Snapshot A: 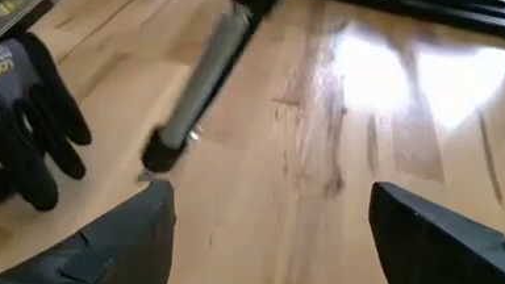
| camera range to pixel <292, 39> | 21.5 inches |
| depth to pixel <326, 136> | 16.1 inches |
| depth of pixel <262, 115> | 16.5 inches |
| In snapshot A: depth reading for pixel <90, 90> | 15.9 inches |
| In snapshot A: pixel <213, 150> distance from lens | 14.6 inches |
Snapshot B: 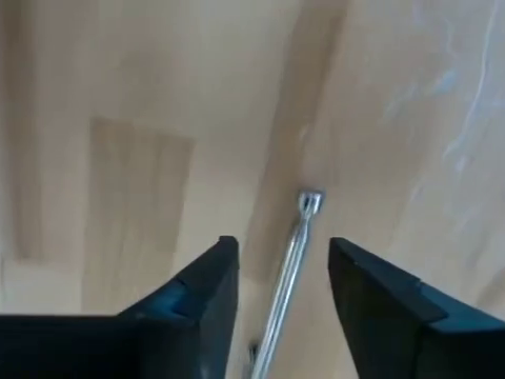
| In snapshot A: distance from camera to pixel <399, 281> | 3.7 inches |
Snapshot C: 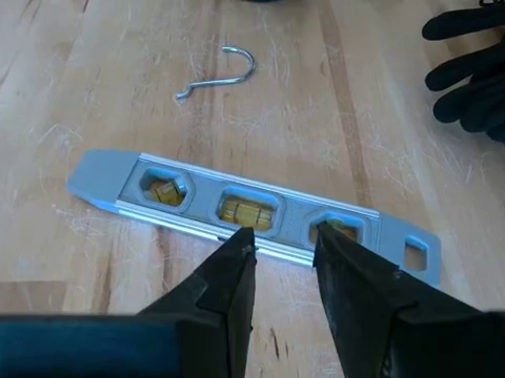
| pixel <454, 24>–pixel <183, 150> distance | 8.0 inches |
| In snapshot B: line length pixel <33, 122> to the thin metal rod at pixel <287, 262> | 4.7 inches |
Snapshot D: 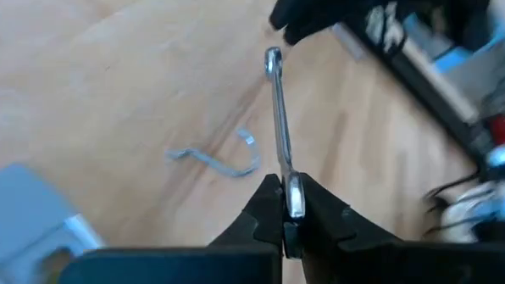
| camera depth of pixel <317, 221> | 2.8 inches |
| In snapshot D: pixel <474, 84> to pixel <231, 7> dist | 148.9 inches |
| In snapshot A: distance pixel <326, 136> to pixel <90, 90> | 9.2 inches |
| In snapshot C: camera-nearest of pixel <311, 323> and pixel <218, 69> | Pixel <311, 323> |
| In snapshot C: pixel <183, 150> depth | 9.5 inches |
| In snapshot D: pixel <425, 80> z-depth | 18.8 inches |
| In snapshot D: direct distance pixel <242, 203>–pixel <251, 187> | 0.7 inches |
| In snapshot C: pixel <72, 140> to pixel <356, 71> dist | 9.0 inches |
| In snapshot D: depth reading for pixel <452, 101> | 21.9 inches |
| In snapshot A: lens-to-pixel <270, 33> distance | 21.6 inches |
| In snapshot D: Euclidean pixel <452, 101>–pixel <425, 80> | 5.3 inches |
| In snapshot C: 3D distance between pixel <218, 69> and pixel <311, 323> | 8.1 inches |
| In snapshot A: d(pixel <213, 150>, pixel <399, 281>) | 11.2 inches |
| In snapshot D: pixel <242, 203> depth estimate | 8.1 inches |
